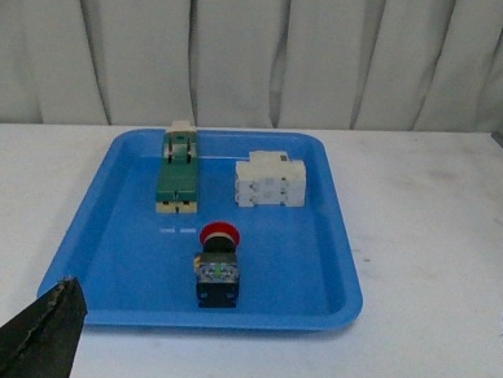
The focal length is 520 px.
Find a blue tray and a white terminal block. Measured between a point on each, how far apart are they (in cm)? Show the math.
Blue tray: at (130, 253), depth ≈ 51.5 cm
White terminal block: at (271, 178), depth ≈ 56.8 cm
Difference in the image plane ≈ 16.2 cm
Depth difference = 56.8 - 51.5 = 5.3 cm
Straight-line distance = √(difference in the image plane² + depth difference²) = √(16.2² + 5.3²) = 17.0 cm
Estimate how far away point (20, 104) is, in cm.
74.0
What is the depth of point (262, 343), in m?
0.425
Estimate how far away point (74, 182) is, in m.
0.628
